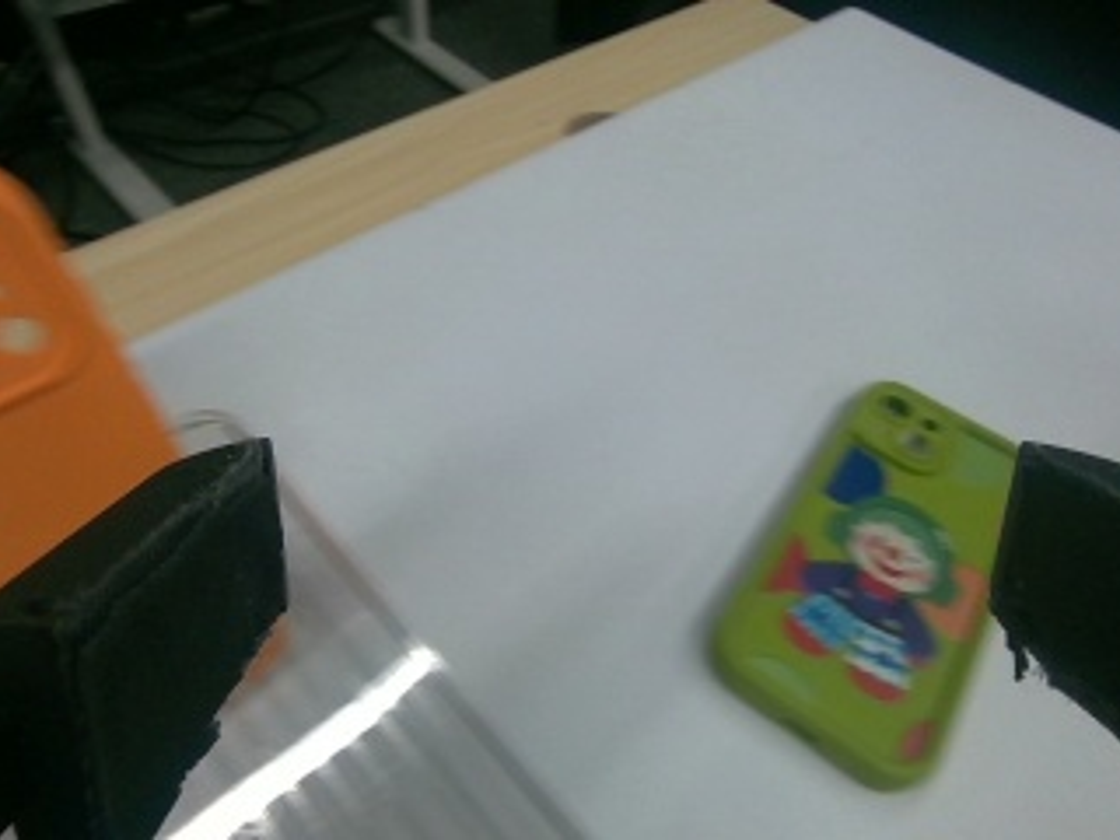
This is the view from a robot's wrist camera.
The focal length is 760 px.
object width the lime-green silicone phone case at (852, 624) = 7.4 cm
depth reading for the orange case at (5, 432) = 14.8 cm
